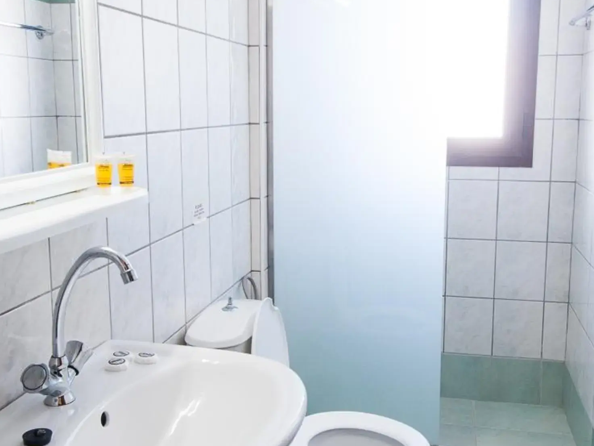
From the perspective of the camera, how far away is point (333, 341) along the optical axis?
2441mm

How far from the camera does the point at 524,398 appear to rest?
10.0 ft

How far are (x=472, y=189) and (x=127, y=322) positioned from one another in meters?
1.88

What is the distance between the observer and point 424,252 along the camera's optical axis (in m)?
2.33

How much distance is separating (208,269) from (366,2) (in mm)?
1019

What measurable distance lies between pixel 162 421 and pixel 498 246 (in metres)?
2.02

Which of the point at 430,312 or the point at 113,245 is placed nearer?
the point at 113,245

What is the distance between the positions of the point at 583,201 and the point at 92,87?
6.78 ft

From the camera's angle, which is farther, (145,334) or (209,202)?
(209,202)

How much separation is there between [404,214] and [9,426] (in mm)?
1494

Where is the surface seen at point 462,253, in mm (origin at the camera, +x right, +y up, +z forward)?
(754, -139, 3043)

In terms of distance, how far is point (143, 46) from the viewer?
5.18 feet

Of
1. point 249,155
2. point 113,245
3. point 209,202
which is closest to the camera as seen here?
point 113,245

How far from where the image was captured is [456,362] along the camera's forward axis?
10.2ft

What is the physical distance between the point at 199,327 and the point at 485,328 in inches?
65.4

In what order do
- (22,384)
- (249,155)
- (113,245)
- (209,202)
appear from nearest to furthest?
(22,384) → (113,245) → (209,202) → (249,155)

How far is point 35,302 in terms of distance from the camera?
1241 mm

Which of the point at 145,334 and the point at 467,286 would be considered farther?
the point at 467,286

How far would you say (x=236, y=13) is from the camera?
2.20 meters

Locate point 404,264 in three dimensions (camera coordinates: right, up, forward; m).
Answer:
(0.38, -0.15, 2.35)

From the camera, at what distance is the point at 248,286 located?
2379mm

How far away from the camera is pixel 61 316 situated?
4.04ft

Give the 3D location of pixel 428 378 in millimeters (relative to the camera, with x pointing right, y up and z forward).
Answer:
(473, -557, 2413)
